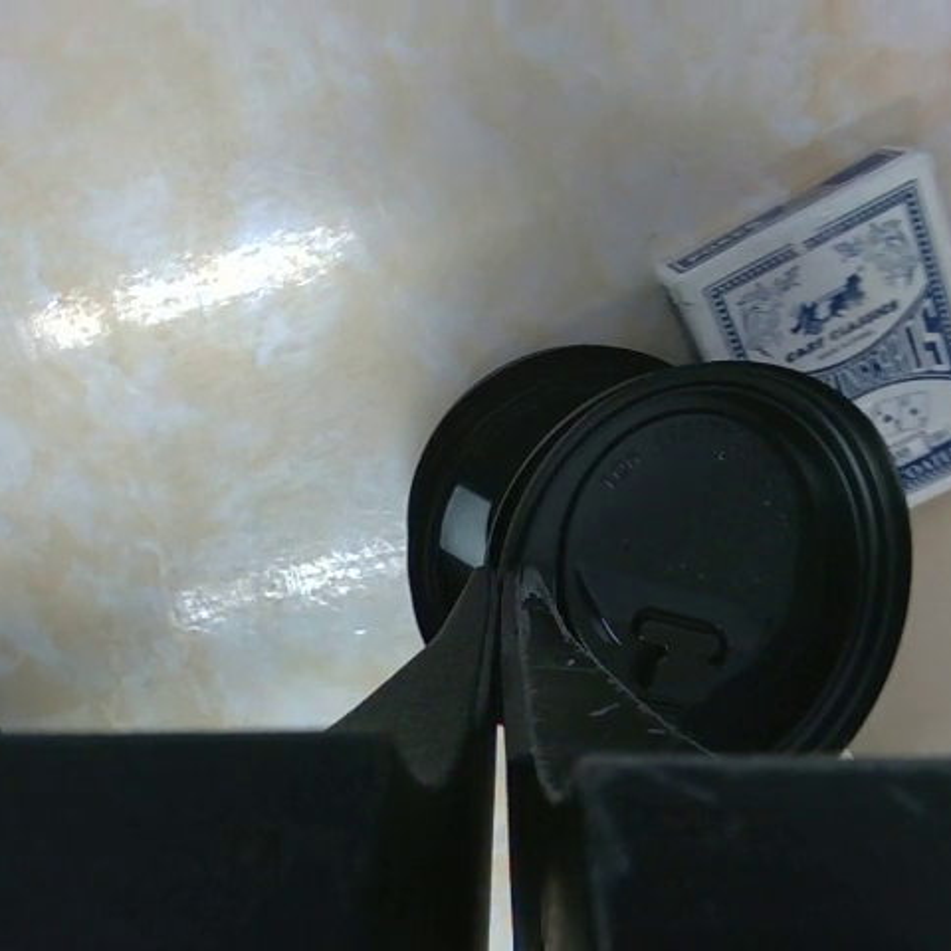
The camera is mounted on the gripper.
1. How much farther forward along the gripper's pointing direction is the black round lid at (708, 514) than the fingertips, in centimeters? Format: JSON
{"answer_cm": 2}
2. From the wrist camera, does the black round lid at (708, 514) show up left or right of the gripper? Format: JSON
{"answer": "right"}
